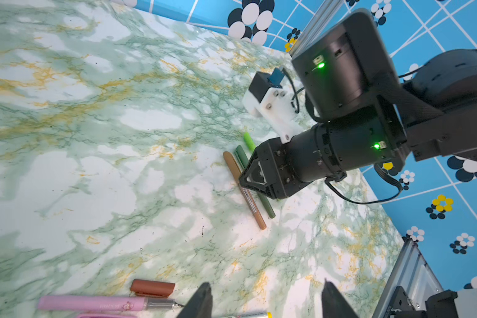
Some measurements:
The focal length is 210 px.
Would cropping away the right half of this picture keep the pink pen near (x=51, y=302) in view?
yes
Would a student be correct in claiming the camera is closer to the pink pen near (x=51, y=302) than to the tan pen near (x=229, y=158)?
yes
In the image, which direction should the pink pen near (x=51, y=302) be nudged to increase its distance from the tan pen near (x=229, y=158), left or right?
left
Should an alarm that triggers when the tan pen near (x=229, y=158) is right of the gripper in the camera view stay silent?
yes
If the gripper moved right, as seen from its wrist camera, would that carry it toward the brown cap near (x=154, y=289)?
no
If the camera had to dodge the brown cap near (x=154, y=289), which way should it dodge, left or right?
right
